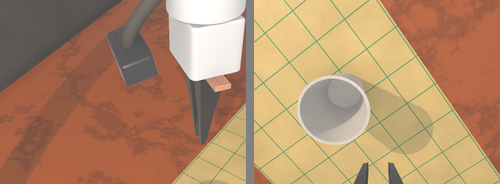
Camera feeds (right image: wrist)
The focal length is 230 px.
Q1. Tell me the distance from the viewpoint to the cup located at <334, 109>.
A1. 29.9 cm

Q2. Tell me the distance from the viewpoint to pixel <290, 124>.
A2. 32.2 cm

Q3. Tell me the distance from the viewpoint to pixel <290, 81>.
A3. 30.7 cm

Q4. Tell me the distance from the viewpoint to pixel <301, 41>.
A4. 29.5 cm

Q5. Tell me the distance from the viewpoint to pixel <254, 128>.
A5. 32.2 cm

